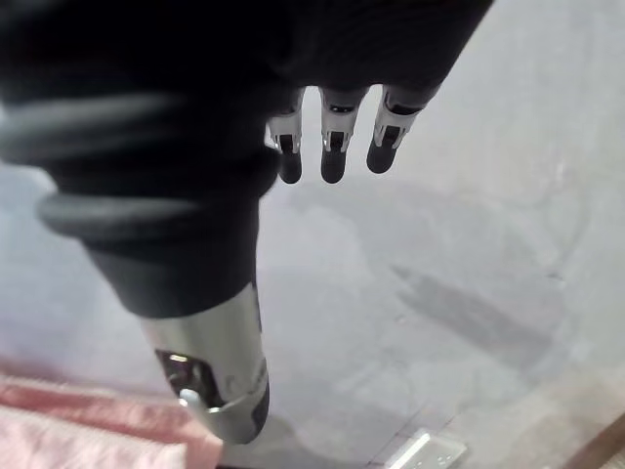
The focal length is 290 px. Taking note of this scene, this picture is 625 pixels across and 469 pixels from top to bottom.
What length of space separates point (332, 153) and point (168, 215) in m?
0.112

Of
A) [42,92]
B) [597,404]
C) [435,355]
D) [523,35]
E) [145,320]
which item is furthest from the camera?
[597,404]

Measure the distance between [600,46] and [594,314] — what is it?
10.94 inches

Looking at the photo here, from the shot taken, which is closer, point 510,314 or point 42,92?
point 42,92

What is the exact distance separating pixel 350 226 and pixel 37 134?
0.634ft

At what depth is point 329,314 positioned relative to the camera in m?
0.241

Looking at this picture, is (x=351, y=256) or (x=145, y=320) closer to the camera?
(x=145, y=320)

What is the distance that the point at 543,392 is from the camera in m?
0.358

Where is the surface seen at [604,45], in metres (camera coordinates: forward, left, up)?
(0.238, -0.251, 0.167)

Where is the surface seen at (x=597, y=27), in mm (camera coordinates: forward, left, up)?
(232, -239, 177)

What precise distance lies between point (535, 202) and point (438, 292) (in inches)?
4.63

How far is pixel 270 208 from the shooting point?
0.201 m

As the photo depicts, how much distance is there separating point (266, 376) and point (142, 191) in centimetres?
6.3

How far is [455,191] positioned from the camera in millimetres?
239

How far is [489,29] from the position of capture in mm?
208

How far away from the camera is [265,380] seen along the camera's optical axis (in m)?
0.089

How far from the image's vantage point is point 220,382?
0.075 m

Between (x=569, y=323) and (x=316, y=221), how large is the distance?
1.077 ft

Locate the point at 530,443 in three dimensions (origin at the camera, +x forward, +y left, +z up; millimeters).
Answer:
(390, -302, -264)

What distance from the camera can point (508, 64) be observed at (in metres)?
0.219

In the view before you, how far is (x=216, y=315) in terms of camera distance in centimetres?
6.6

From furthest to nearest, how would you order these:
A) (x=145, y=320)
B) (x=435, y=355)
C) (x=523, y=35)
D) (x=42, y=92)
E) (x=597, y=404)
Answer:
(x=597, y=404) > (x=435, y=355) > (x=523, y=35) > (x=145, y=320) > (x=42, y=92)
